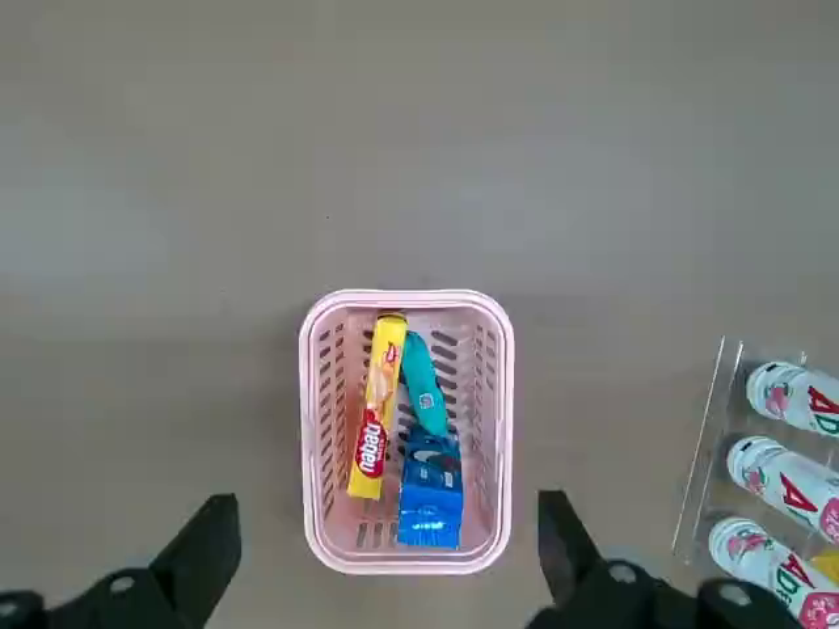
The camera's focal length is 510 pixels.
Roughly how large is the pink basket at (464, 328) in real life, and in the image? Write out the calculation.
Real span: about 27.5 cm
Opposite edges: (406, 291), (406, 573)
Apparent span = 573 - 291 = 282 px
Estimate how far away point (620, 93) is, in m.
0.59
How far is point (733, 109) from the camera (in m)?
0.59
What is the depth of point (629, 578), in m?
0.09
